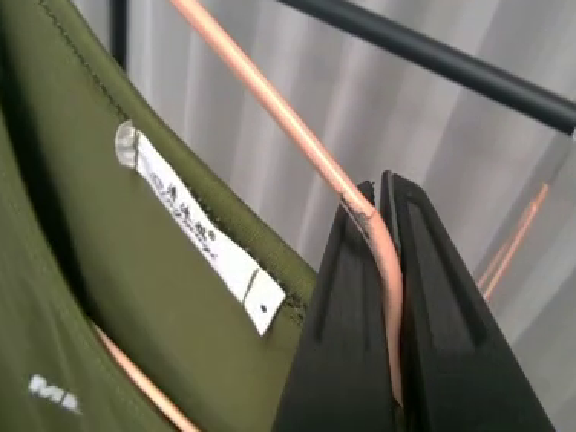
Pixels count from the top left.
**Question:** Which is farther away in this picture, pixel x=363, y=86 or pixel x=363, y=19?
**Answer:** Pixel x=363, y=86

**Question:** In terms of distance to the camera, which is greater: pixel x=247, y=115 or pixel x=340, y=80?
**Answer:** Pixel x=247, y=115

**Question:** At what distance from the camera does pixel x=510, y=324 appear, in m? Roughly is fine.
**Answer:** Roughly 1.16 m

